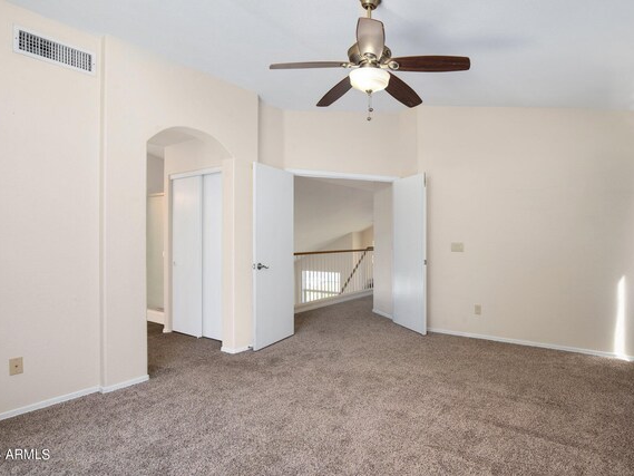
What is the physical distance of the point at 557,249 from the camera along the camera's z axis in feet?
13.3

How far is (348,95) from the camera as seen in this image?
4.22 m

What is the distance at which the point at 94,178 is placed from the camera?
118 inches

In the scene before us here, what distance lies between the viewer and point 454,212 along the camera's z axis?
465 centimetres

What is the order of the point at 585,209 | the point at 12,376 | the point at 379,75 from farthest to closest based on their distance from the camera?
the point at 585,209
the point at 12,376
the point at 379,75

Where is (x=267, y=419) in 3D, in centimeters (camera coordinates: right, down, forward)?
(-33, 122, 250)

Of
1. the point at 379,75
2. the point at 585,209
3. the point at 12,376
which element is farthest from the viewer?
the point at 585,209

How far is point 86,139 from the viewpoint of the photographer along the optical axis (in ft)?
9.66

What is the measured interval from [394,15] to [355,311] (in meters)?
4.48

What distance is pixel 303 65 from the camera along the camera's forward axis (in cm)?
239

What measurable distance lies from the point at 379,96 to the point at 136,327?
3.47 m

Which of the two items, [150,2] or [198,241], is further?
[198,241]

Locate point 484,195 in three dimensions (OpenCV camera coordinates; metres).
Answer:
(2.04, -0.51, 4.45)

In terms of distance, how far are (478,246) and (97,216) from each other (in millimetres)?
4024

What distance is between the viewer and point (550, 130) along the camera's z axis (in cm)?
408

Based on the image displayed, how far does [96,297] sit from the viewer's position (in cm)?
299

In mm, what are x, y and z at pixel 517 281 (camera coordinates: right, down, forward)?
(2337, 506, 4244)

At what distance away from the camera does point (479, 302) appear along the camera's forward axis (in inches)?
176

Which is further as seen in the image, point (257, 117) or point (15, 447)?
point (257, 117)

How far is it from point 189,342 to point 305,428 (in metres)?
2.40

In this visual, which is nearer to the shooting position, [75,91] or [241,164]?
[75,91]

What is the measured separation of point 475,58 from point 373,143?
1962mm

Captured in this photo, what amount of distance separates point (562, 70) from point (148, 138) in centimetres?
367
